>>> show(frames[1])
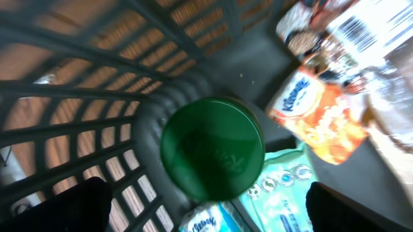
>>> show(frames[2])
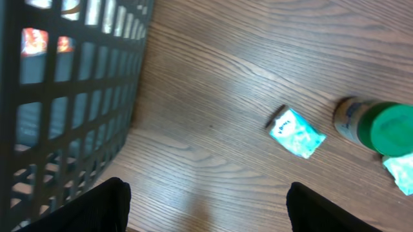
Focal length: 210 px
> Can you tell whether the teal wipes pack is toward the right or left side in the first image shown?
right
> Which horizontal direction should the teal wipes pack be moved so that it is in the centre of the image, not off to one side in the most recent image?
left
